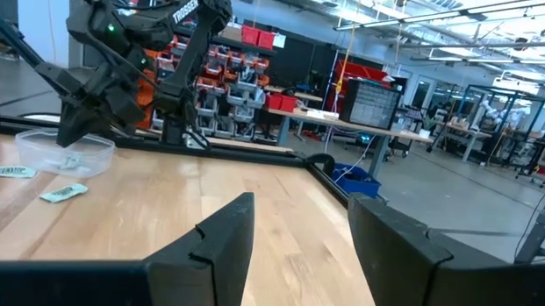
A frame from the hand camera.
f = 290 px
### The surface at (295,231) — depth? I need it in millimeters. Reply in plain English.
Around 468 millimetres.

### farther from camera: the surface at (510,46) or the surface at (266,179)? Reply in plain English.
The surface at (510,46), it's more distant.

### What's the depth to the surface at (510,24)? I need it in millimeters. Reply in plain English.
About 4579 millimetres.

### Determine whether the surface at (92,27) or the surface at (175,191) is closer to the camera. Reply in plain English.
The surface at (92,27) is in front.

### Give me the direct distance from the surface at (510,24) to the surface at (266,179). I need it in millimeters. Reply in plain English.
About 5910 millimetres, straight-line.

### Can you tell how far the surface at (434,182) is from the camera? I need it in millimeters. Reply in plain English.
Its depth is about 3843 millimetres.

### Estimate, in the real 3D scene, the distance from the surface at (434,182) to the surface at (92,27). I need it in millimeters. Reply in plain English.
~4270 millimetres

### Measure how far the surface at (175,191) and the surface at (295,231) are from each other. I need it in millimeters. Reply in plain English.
My estimate is 225 millimetres.

